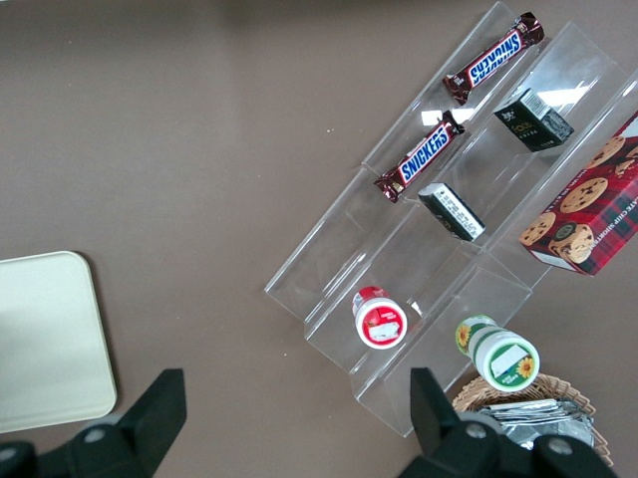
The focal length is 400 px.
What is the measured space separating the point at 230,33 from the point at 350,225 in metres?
0.319

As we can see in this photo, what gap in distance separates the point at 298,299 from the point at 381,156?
24.4cm

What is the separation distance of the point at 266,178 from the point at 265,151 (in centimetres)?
3.9

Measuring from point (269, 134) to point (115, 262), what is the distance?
291mm

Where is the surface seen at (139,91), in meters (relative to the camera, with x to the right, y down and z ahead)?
(-0.261, -0.204, 0.559)

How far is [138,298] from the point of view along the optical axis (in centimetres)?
58.4

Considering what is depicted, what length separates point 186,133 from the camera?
1.860ft

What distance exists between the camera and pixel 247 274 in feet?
1.930

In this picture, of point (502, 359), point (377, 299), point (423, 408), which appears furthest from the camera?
point (377, 299)

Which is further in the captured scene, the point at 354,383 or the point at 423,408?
the point at 354,383

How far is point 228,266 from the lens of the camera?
1.923 ft

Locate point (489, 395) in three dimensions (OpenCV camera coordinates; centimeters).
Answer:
(24.1, 23.4, 58.2)

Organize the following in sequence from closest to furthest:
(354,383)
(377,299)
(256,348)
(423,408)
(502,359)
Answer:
1. (423,408)
2. (502,359)
3. (377,299)
4. (354,383)
5. (256,348)

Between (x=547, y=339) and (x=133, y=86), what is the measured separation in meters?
0.708

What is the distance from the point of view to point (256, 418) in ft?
1.995

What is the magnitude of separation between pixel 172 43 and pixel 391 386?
559 millimetres

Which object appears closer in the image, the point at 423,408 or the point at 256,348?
the point at 423,408

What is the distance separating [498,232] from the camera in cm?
45.2

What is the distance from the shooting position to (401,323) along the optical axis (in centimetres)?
39.8

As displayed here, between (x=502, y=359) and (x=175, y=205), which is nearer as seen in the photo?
(x=502, y=359)

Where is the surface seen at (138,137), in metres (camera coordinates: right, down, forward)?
(-0.265, -0.140, 0.564)

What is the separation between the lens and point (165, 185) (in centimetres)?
57.1

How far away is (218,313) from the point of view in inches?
23.26
